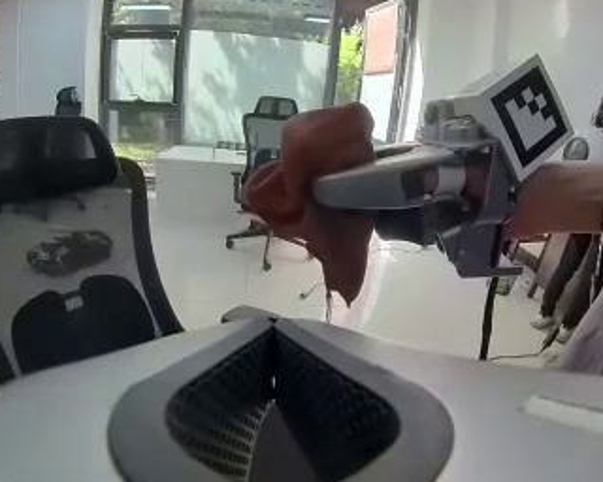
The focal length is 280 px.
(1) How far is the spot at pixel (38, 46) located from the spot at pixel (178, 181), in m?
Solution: 2.262 m
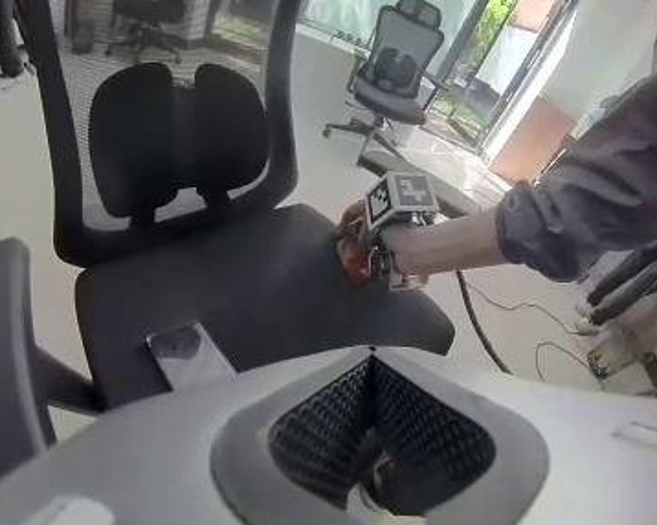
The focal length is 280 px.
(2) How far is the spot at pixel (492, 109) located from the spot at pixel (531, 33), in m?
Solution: 1.014 m
